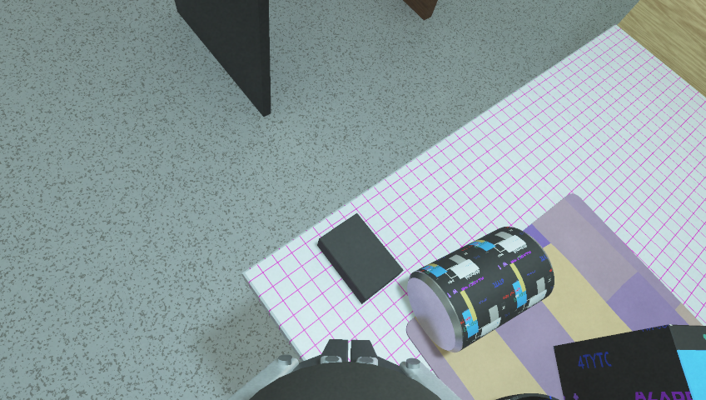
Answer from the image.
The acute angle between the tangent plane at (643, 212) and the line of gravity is 90 deg.
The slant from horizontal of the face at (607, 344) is 90 deg.
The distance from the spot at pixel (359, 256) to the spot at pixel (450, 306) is 9.9 centimeters.
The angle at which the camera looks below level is 62 deg.
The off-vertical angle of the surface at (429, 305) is 0 deg.
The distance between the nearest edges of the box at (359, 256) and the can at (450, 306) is 1.1 centimeters.
